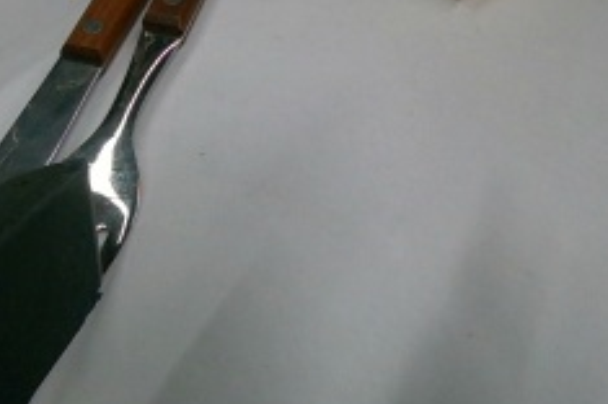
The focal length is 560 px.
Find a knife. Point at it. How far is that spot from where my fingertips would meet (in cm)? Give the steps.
Where the fingertips would meet: at (368, 179), depth ≈ 11.4 cm
Knife: at (29, 146), depth ≈ 14.4 cm
Ahead = object depth - fingertip depth = 14.4 - 11.4 = 3.0 cm
Right of the fingertips ≈ -8.4 cm
Down from the fingertips ≈ -0.6 cm
Straight-line distance = √(ahead² + right² + down²) = √(3.0² + (-8.4)² + (-0.6)²) = 8.9 cm
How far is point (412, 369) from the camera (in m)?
0.125
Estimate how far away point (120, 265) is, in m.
0.132
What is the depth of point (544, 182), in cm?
16.0
